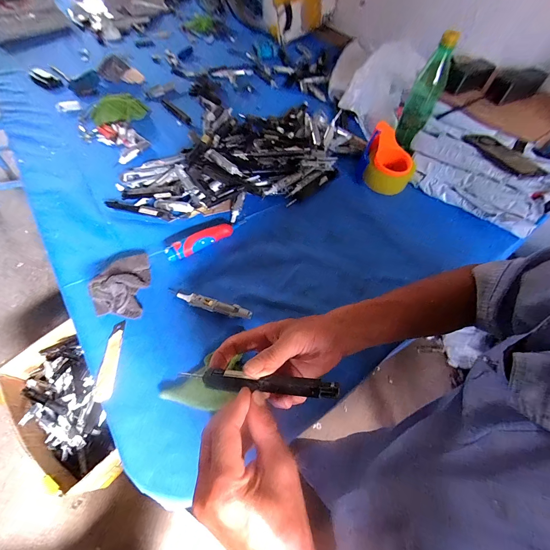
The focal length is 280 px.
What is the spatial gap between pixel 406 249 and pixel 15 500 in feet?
4.113

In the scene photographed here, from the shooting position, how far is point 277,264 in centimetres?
50.0

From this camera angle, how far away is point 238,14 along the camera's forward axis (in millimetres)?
1065

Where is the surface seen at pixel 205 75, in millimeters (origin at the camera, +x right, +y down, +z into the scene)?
(-215, -621, 858)

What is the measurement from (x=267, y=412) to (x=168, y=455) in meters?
0.182

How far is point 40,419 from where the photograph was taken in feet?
2.534

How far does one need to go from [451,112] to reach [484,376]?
2.096 feet

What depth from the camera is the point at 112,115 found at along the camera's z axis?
0.715m

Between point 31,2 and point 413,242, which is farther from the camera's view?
point 31,2

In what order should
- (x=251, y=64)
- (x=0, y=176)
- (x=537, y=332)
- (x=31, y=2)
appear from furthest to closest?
1. (x=0, y=176)
2. (x=31, y=2)
3. (x=251, y=64)
4. (x=537, y=332)

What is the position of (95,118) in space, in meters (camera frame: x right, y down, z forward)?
(-0.468, -0.408, 0.717)

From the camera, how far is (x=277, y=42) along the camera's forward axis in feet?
3.284

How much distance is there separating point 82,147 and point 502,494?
94.1 cm

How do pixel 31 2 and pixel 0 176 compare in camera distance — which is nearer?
pixel 31 2

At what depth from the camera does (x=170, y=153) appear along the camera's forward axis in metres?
0.680

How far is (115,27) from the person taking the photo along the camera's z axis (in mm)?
1034

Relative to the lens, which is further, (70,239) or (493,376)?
(70,239)

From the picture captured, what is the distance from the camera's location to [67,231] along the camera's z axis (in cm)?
52.9

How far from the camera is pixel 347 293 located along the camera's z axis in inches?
18.76

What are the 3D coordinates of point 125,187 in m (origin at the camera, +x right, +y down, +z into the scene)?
(-0.320, -0.188, 0.588)

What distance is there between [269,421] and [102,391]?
0.886 feet

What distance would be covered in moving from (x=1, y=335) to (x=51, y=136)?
818 mm

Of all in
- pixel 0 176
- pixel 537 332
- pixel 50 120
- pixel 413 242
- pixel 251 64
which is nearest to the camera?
pixel 537 332
